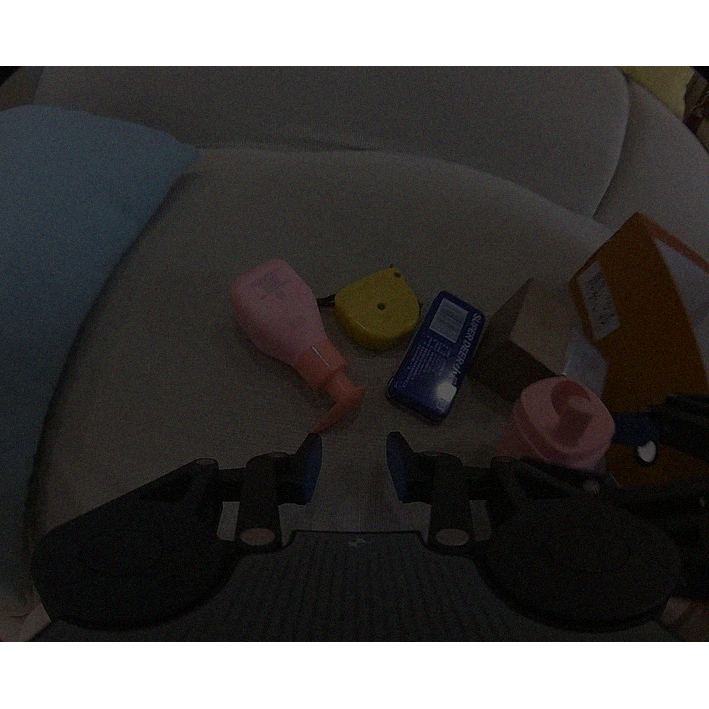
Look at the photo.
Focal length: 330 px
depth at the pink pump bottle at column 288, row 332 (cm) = 16
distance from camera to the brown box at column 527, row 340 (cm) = 17
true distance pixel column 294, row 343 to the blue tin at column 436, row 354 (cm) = 8
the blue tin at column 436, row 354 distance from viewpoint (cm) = 20
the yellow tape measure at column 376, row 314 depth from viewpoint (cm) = 19
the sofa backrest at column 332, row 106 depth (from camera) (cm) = 28
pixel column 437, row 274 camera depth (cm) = 24
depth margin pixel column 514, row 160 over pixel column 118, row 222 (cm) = 14
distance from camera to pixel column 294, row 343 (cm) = 17
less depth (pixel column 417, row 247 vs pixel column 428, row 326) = pixel column 428, row 326
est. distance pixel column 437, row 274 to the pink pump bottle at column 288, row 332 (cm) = 13
